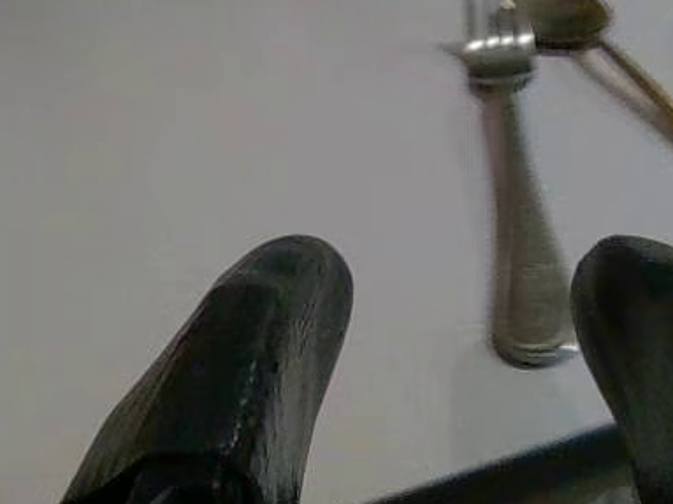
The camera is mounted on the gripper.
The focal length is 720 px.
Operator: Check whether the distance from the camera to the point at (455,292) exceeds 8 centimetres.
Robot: Yes.
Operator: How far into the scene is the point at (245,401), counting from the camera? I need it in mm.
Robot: 66
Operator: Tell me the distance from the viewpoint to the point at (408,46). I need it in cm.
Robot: 28
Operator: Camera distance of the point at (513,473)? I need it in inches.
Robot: 6
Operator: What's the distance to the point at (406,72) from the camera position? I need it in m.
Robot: 0.27
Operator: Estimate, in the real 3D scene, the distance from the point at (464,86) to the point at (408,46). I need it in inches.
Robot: 2
